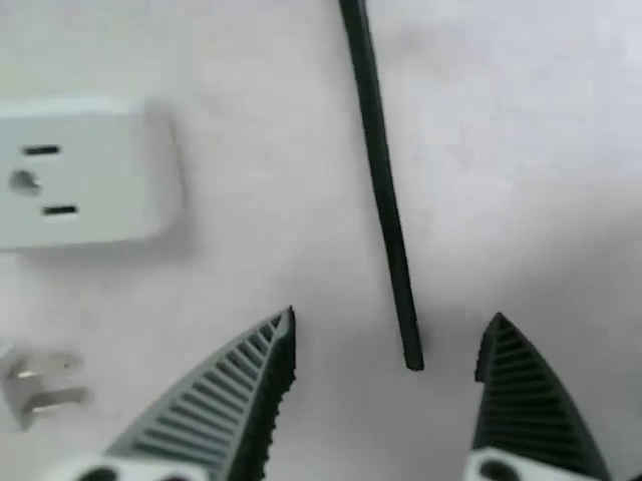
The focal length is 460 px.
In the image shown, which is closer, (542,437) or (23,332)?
(542,437)

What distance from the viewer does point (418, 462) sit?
141mm

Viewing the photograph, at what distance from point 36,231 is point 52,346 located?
39 mm

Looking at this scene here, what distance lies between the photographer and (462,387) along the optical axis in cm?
12.6

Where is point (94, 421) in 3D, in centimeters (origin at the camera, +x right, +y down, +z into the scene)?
(-6.5, 5.5, 13.6)

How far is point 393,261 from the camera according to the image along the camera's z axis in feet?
0.349

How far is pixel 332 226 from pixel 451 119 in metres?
0.033

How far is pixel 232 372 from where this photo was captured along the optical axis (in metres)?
0.102

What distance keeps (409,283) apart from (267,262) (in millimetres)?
34

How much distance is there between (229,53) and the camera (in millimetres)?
86

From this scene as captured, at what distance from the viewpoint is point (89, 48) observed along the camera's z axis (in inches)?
3.44

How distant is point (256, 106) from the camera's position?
9.0 cm

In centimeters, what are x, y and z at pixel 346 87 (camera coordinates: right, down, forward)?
(0.7, -2.9, 8.8)

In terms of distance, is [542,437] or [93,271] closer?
[542,437]

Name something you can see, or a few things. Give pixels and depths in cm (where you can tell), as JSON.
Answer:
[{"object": "thin black cord", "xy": [381, 190]}, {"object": "outlet socket", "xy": [85, 170], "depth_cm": 9.6}]

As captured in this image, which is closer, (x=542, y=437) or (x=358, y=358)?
(x=542, y=437)

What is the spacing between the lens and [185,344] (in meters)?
0.121

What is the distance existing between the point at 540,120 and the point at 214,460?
9.0 centimetres
